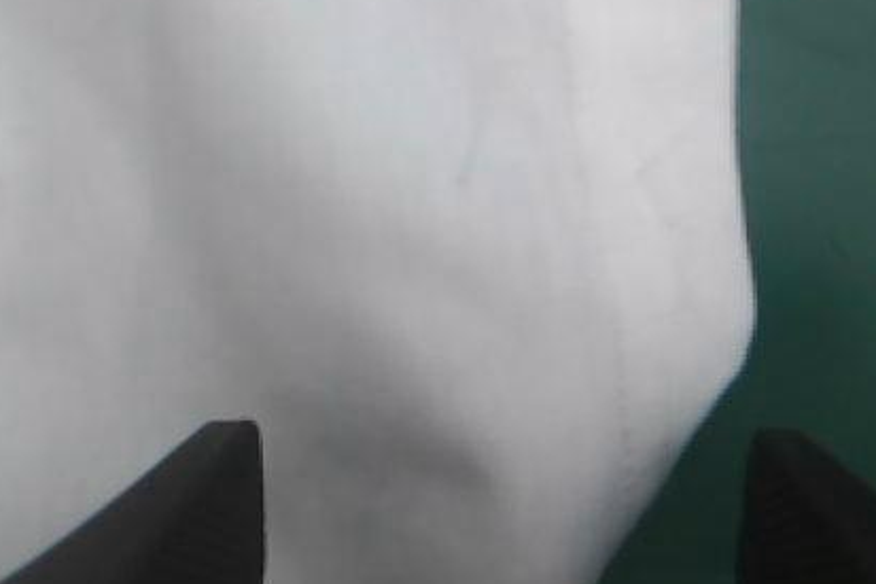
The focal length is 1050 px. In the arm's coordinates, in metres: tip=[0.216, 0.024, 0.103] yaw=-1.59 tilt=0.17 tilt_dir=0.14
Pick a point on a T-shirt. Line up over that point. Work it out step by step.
T-shirt: at (242, 83)
Spot straight below the gripper: (505, 430)
Error right in the picture ≈ -0.036 m
Error up in the picture ≈ 0.046 m
Picture right, in the arm's axes = (cos(yaw), sin(yaw)) = (cos(-1.59), sin(-1.59)) = (-0.019, -1.000)
Picture up, in the arm's axes = (-sin(yaw), cos(yaw)) = (1.000, -0.019)
Move = error right × picture right + error up × picture up = -0.036 × (-0.019, -1.000) + 0.046 × (1.000, -0.019) = (0.047, 0.035) m
New position = tip + move = (0.216, 0.024) + (0.047, 0.035) = (0.263, 0.059) m
Distance to move = √(0.047² + 0.035²) = 0.059 m
Already lined up (within 0.02 m)? 0.059 ≥ 0.02, so no
